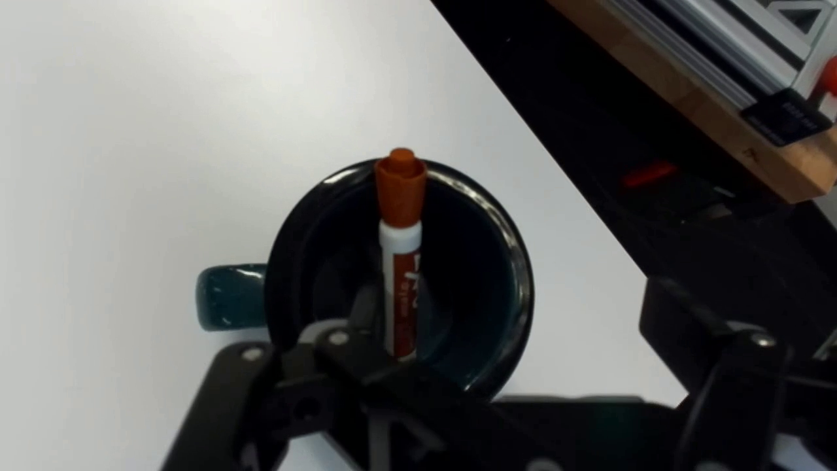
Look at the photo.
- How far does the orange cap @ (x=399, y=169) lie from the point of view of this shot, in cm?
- About 17.0 cm.
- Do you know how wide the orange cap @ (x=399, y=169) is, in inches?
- About 0.7 in.
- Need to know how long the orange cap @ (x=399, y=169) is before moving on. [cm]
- About 3.0 cm.
